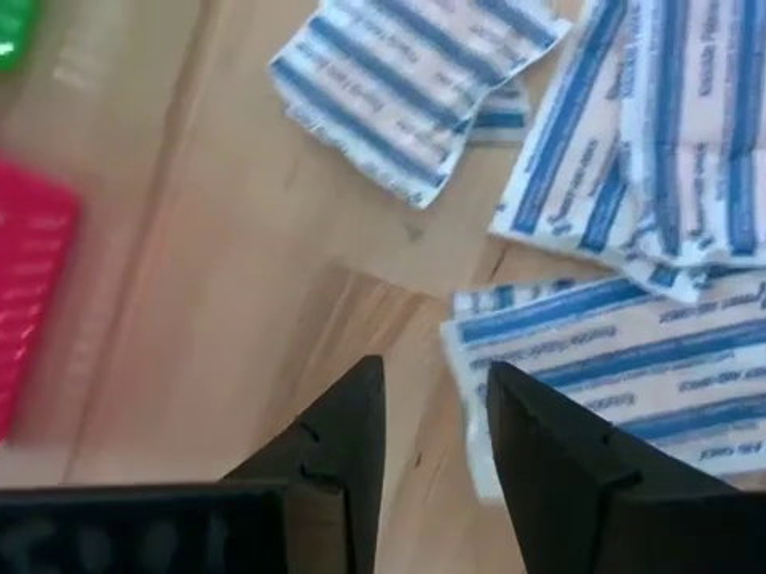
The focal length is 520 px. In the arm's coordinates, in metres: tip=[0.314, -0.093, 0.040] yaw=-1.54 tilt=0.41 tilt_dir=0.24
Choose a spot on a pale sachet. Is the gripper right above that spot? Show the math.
Pale sachet: pixel (746, 109)
Where the gripper would land: (442, 366)
Offset right in the image ≈ 0.074 m
Offset up in the image ≈ 0.063 m
Image right, in the arm's axes = (cos(yaw), sin(yaw)) = (cos(-1.54), sin(-1.54)) = (0.031, -1.000)
Image up, in the arm's axes = (-sin(yaw), cos(yaw)) = (1.000, 0.031)
Move = offset right × image right + offset up × image up = 0.074 × (0.031, -1.000) + 0.063 × (1.000, 0.031) = (0.065, -0.072) m
Target = tip + move = (0.314, -0.093) + (0.065, -0.072) = (0.379, -0.165) m
Distance to move = √(0.065² + (-0.072)²) = 0.097 m
Lined up (within 0.02 m)? 0.097 ≥ 0.02, so no
